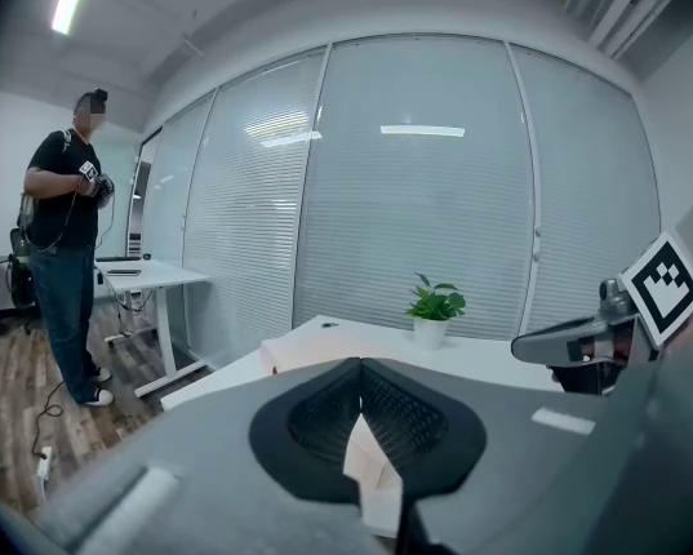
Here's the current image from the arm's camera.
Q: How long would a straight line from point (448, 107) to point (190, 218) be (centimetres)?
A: About 182.3 cm.
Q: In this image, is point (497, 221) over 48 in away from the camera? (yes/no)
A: No.
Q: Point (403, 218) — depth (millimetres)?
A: About 787 mm.
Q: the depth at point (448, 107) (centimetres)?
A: About 65.6 cm.
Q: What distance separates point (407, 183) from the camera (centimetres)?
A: About 76.5 cm.
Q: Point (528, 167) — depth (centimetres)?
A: About 57.9 cm.
